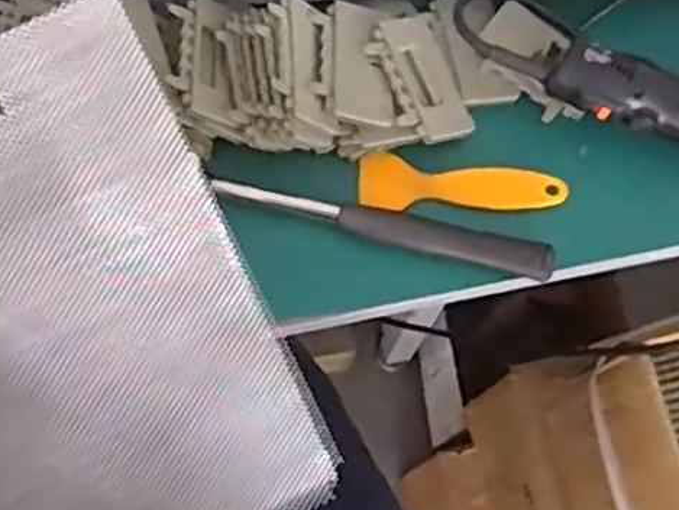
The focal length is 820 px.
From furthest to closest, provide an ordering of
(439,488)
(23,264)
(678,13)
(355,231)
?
1. (439,488)
2. (678,13)
3. (355,231)
4. (23,264)

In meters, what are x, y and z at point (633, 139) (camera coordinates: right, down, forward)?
(0.191, -0.075, 0.567)

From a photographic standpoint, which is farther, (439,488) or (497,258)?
(439,488)

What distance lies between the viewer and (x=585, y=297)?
3.798 feet

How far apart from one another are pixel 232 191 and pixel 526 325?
0.77 meters

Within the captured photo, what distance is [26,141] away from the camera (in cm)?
46.0

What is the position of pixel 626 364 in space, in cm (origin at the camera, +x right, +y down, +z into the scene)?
(21.8, 8.5, 65.4)

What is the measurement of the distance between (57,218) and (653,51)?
42.9 centimetres

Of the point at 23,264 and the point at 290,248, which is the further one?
the point at 290,248

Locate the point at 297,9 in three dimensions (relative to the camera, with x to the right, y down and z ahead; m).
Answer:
(-0.028, -0.157, 0.533)

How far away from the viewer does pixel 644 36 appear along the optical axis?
61.3 cm

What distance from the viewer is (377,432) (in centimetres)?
123.8

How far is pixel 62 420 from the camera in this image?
1.591 feet

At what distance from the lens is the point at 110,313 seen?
489mm

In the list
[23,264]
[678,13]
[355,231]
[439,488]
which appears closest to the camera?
[23,264]

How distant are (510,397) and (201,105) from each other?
1.555 feet

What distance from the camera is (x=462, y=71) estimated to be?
1.881ft

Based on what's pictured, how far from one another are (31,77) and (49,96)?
0.048ft

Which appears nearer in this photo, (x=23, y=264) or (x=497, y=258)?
(x=23, y=264)

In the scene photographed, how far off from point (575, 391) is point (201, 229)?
374mm

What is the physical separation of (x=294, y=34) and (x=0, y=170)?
0.654 ft

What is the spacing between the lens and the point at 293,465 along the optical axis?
20.36 inches

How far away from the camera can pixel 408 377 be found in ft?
4.29
